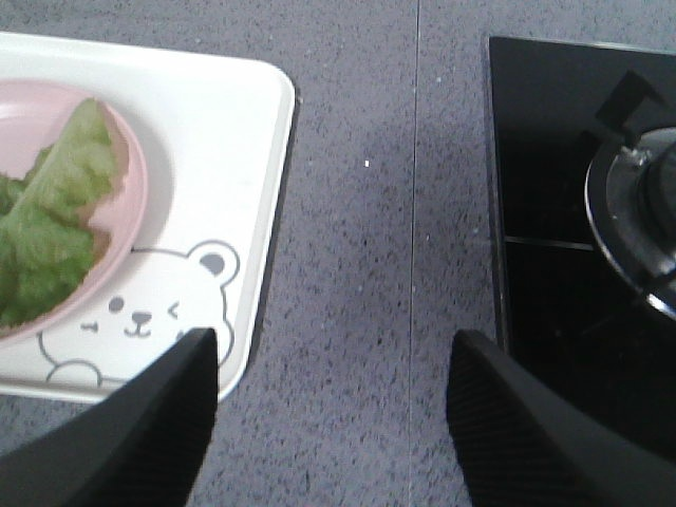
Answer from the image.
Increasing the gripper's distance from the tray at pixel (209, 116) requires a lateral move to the right.
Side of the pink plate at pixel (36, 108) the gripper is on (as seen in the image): right
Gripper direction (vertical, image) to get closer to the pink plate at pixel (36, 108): up.
